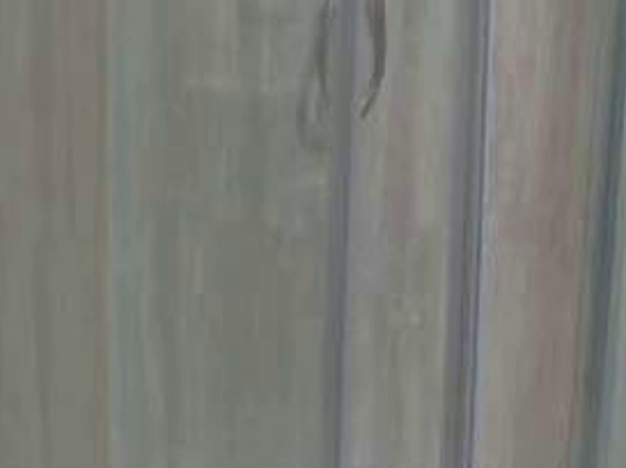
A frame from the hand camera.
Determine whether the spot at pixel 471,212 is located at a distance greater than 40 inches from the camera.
No.
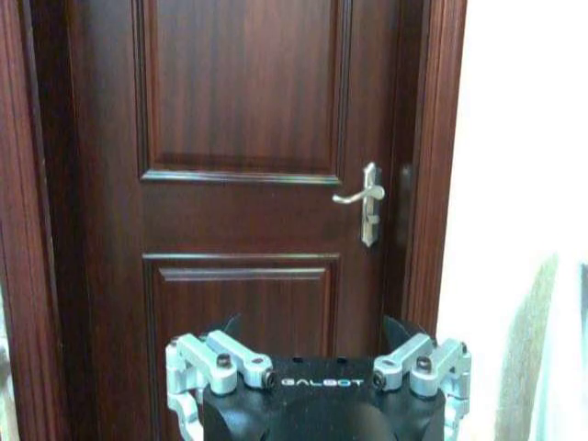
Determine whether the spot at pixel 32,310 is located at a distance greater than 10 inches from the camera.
Yes.
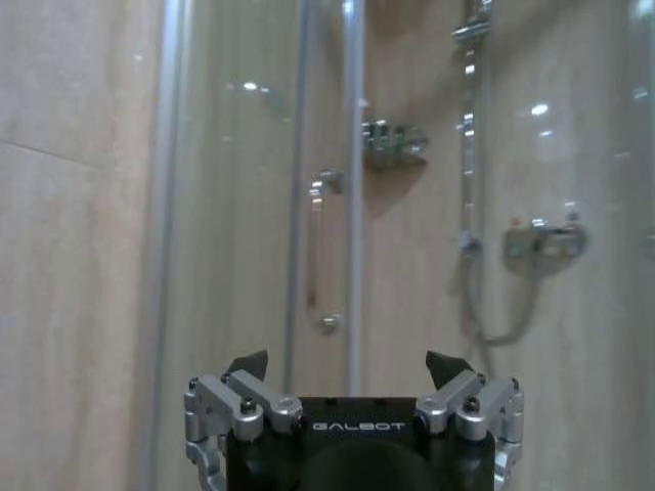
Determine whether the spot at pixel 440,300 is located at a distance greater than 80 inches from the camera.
No.
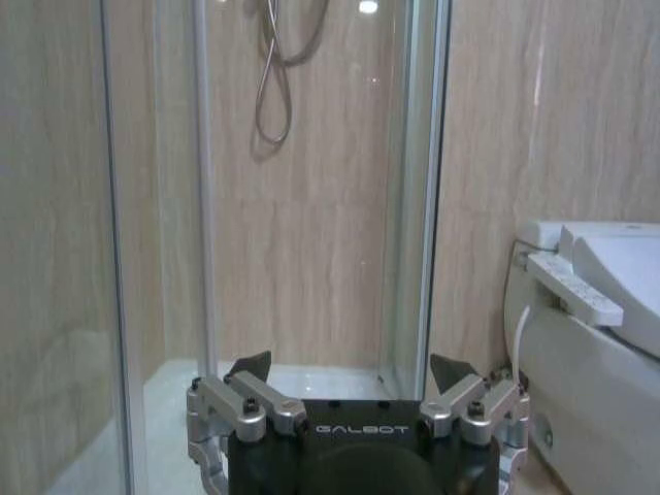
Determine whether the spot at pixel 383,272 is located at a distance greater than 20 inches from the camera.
Yes.
